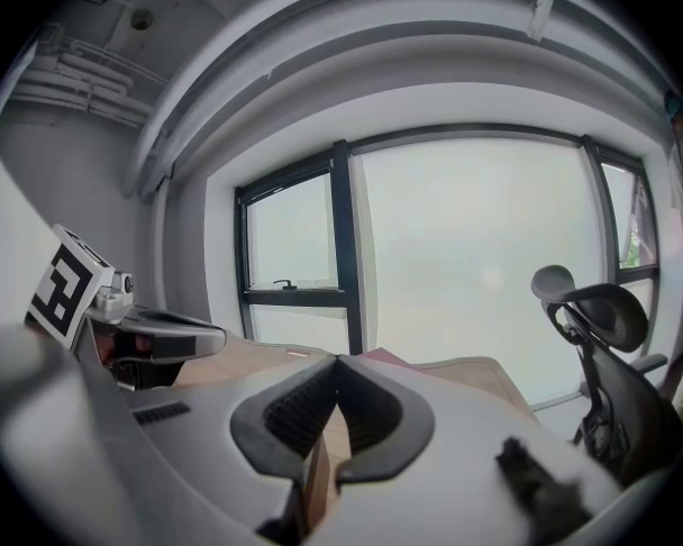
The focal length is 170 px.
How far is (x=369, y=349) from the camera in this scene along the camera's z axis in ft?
3.041

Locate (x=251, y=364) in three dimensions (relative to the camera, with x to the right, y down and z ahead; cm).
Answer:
(-32.4, 33.1, 52.3)

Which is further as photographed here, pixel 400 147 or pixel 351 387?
pixel 400 147

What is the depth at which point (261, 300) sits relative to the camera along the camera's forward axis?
117.0 centimetres

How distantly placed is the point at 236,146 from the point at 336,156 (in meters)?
0.645

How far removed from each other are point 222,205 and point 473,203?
1.616 meters

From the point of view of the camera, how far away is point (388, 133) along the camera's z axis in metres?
0.768

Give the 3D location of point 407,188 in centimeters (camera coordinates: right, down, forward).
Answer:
(35.4, -45.5, 82.3)

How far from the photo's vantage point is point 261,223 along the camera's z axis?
3.870 feet

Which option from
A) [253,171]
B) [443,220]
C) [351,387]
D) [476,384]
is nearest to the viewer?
[351,387]

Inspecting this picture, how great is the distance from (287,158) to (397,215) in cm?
77.9

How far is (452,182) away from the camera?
0.734 m

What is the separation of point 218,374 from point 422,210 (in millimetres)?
1126

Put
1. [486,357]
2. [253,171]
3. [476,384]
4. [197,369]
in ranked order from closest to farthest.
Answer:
[476,384]
[486,357]
[197,369]
[253,171]

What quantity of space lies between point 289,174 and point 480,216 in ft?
3.773

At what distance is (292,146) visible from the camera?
83.1cm

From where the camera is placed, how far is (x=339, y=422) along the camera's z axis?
0.921ft

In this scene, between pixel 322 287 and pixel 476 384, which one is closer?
pixel 476 384

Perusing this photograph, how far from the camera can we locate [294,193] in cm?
104.7

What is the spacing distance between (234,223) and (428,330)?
59.99 inches

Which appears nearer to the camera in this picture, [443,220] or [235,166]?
[443,220]

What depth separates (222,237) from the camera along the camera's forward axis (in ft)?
3.537

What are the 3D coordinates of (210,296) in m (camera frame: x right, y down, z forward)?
(-0.884, 0.157, 0.970)
